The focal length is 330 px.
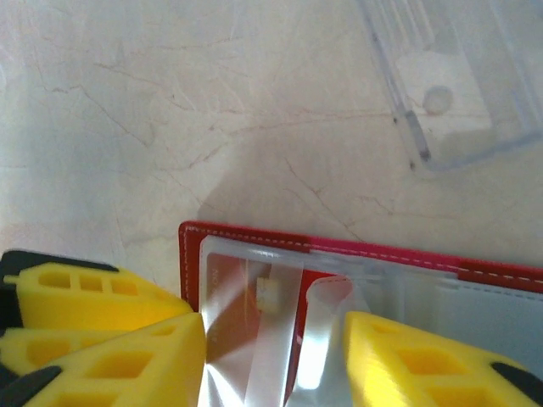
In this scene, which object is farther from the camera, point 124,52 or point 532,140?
point 124,52

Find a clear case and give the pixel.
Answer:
[458,93]

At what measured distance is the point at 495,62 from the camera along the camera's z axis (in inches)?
3.23

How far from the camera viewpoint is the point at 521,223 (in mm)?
82

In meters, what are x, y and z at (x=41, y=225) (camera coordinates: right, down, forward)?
(-0.140, 0.013, 0.205)

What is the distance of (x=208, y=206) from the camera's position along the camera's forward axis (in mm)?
134

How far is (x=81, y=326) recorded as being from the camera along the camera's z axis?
115mm

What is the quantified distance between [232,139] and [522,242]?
3.72 inches

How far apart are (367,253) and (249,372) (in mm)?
61

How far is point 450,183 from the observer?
0.090 metres

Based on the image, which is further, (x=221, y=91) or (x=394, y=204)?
(x=221, y=91)

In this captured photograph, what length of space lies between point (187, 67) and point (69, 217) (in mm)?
116

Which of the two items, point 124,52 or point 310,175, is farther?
point 124,52

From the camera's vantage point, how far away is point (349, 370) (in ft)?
0.282

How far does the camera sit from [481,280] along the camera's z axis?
8.8 cm

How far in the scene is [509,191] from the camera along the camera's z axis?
8.3cm

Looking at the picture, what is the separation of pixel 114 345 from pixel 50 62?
0.180 metres

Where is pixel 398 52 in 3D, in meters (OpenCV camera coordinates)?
(0.037, -0.043, 0.093)
